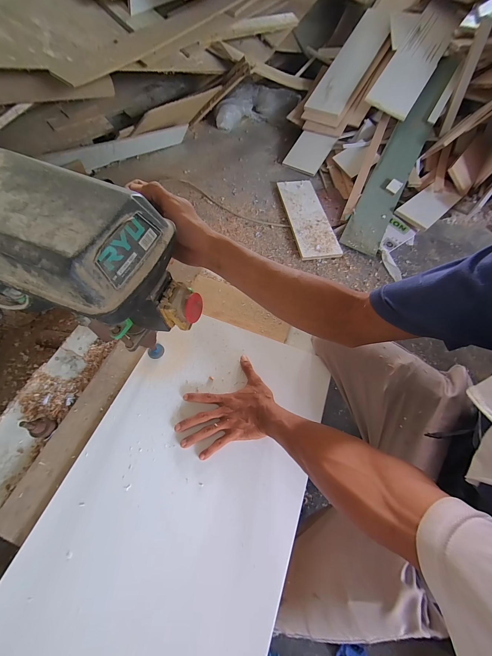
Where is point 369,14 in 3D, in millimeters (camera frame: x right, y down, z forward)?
(604, -1540, 1238)

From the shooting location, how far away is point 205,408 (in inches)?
19.91

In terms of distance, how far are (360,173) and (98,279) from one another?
4.136 feet

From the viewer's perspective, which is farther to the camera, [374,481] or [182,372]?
[182,372]

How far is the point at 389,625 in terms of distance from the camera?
38.4 cm

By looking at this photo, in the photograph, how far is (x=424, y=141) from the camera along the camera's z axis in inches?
46.40

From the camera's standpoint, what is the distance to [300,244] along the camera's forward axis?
1022 mm

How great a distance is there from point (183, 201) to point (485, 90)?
1.651m

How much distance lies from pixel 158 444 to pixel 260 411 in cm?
20.0

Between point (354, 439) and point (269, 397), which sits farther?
point (269, 397)

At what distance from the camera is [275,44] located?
130.1 centimetres

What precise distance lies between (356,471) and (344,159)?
1.422 metres

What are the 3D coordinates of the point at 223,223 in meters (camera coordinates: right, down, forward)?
(-0.097, -0.454, 1.092)

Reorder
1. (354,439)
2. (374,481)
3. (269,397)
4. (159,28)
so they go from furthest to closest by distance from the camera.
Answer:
(159,28), (269,397), (354,439), (374,481)

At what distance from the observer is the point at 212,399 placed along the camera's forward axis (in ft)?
1.635

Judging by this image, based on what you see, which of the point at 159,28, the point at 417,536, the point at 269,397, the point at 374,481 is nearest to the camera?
the point at 417,536

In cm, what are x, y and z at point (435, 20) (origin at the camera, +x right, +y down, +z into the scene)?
(85.8, -139.9, 114.6)

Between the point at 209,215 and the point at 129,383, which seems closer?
the point at 129,383

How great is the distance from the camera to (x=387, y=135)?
1190 millimetres

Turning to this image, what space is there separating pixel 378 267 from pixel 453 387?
2.208 feet

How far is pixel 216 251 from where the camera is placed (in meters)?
0.360

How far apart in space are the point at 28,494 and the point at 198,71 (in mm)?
1486

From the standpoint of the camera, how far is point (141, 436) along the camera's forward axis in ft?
1.552
